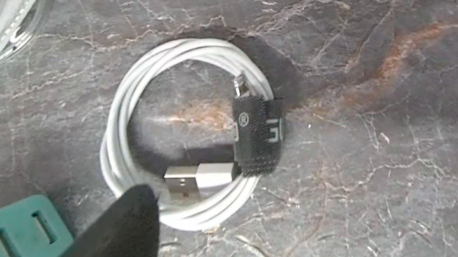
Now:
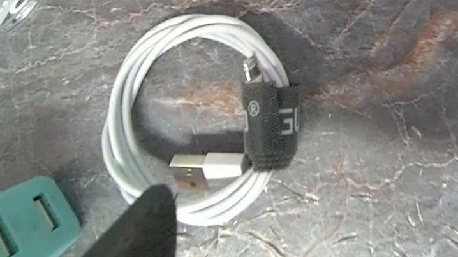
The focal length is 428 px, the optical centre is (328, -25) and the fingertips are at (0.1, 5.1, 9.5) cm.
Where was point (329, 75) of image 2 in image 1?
[309, 90]
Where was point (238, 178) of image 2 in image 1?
[228, 185]
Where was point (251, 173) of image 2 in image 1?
[240, 179]
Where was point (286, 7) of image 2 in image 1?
[270, 31]
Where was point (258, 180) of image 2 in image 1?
[246, 186]
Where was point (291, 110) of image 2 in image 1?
[276, 120]
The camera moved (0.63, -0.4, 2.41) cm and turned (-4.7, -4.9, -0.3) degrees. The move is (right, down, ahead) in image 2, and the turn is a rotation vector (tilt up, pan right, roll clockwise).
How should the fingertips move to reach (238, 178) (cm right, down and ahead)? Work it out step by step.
Match in image 1: (228, 185)
Lens distortion: small
With the camera's turn undone = (228, 185) rotated by (4.7, 4.9, 0.3) degrees = (268, 140)
Disparity in y = 140 - 178 = -38 px
Pixels from centre = 140 - (-25) = 165 px
Depth = (focal length * move down - pixels from centre * move ahead) / disparity = (428 * (-0.4) - 165 * 2.41) / (-38) = (-171.2 - 397.65) / (-38) = -568.85 / (-38) = 15.0 cm
Right of the camera: about -3.1 cm
Down from the camera: about 6.6 cm
From the fingertips = (right, down, depth) - fingertips = (-3.1, 6.6, 15.0) - (0.1, 5.1, 9.5) = (-3.2, 1.5, 5.5) cm
Between the fingers? no
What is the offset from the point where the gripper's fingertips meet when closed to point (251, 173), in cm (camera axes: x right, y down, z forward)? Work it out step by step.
Match in image 1: (240, 179)
Lens distortion: small
With the camera's turn undone = (240, 179) rotated by (4.7, 4.9, 0.3) degrees = (279, 135)
Disparity in y = 135 - 173 = -38 px
Pixels from centre = 135 - (-25) = 160 px
Depth = (focal length * move down - pixels from centre * move ahead) / disparity = (428 * (-0.4) - 160 * 2.41) / (-38) = (-171.2 - 385.6) / (-38) = -556.8 / (-38) = 14.7 cm
Right of the camera: about -2.6 cm
Down from the camera: about 6.3 cm
From the fingertips = (right, down, depth) - fingertips = (-2.6, 6.3, 14.7) - (0.1, 5.1, 9.5) = (-2.7, 1.2, 5.2) cm
Between the fingers? no
